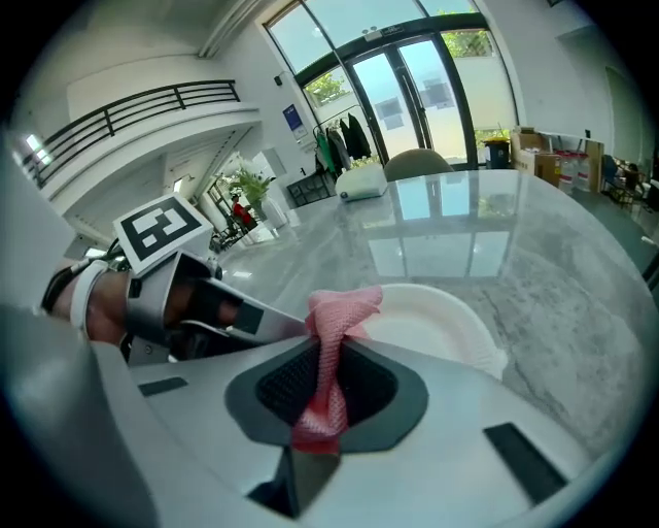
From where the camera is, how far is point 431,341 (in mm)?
106

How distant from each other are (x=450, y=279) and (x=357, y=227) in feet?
0.67

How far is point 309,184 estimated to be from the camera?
304.2cm

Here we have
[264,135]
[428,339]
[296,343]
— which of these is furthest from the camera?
[264,135]

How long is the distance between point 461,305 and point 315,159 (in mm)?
3240

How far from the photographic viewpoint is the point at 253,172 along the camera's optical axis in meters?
0.51

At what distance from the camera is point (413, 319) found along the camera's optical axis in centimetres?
12.7

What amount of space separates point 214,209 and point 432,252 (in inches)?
246.88

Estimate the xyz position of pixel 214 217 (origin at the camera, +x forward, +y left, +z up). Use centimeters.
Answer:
(457.4, 403.6, 146.1)

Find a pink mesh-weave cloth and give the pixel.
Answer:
(332, 345)

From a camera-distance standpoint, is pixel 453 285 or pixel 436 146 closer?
pixel 453 285

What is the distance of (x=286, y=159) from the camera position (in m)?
2.97

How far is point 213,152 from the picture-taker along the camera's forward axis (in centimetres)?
298.2

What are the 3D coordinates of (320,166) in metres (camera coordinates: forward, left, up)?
(2.681, 0.178, 1.755)

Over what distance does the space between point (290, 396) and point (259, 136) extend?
13.866ft

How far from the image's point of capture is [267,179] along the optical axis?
527mm

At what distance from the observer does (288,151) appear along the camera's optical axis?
111.40 inches

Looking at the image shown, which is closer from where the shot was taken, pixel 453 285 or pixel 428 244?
pixel 453 285
